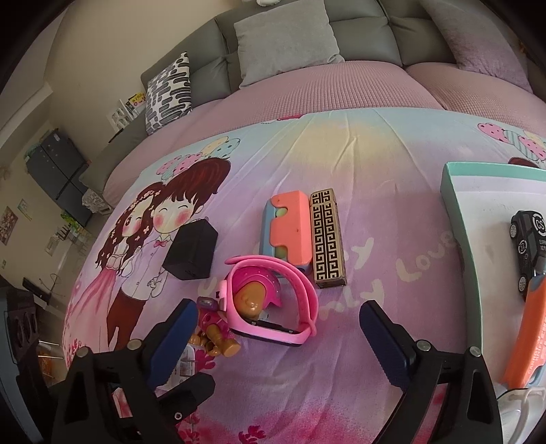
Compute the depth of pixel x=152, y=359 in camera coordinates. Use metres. roughly 0.061 m
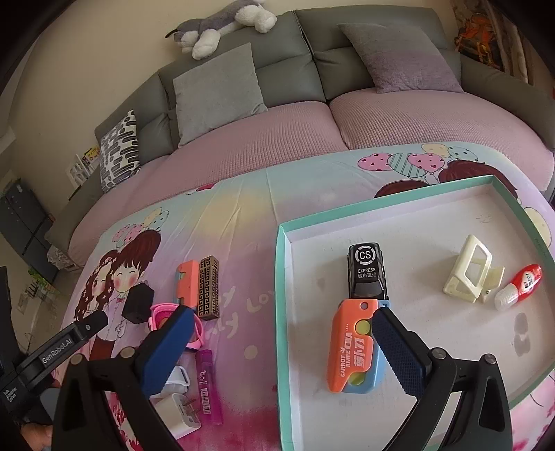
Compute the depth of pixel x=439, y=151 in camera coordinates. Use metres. roughly 0.261 m
